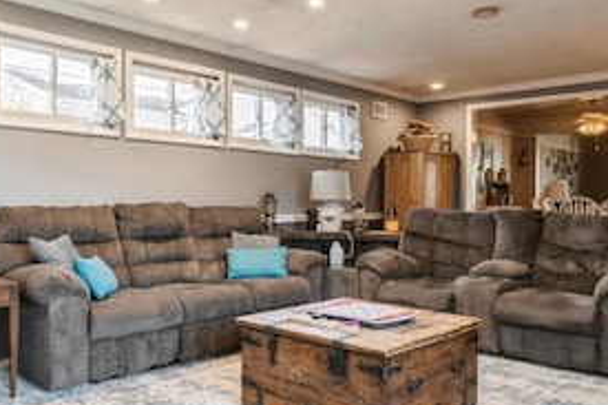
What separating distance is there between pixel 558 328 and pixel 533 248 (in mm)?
983

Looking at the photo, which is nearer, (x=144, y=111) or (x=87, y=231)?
(x=87, y=231)

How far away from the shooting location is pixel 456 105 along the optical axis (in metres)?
7.74

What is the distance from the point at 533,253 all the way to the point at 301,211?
2.43 metres

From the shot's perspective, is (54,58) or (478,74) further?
(478,74)

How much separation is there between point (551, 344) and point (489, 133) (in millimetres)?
5676

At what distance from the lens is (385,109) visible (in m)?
7.51

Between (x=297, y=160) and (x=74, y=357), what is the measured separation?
11.2 ft

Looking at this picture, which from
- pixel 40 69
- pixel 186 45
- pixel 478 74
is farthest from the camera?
pixel 478 74

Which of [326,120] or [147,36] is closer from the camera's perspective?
[147,36]

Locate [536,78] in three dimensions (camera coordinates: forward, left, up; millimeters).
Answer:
(6788, -2512, 1343)

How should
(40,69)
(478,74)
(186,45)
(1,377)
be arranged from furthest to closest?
(478,74), (186,45), (40,69), (1,377)

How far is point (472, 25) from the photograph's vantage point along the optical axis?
191 inches

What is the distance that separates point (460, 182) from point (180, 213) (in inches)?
160

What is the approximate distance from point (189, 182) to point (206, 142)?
40 cm

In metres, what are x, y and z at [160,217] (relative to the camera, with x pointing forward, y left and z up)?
(4.69, 1.09, -0.12)

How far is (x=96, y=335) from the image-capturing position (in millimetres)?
3523

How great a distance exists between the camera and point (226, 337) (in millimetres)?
4223

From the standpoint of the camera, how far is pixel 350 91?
23.0 feet

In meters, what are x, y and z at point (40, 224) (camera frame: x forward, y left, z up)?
(4.04, 1.72, -0.14)

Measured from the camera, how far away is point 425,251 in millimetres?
5229

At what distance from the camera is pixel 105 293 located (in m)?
3.86

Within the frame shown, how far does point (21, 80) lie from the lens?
4.26 m
